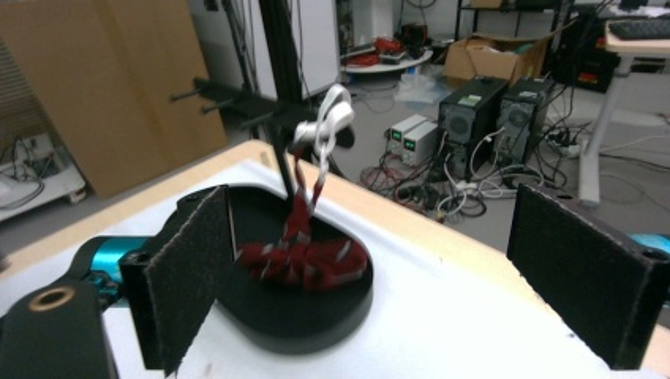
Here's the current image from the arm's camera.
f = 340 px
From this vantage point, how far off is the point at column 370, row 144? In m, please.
~2.038 meters
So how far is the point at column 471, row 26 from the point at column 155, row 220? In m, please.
~3.227 meters
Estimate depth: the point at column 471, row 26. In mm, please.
~2980 millimeters
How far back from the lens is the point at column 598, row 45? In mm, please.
~2156 millimeters
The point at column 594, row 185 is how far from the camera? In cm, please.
~138.1 centimeters
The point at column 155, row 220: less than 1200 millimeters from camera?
yes
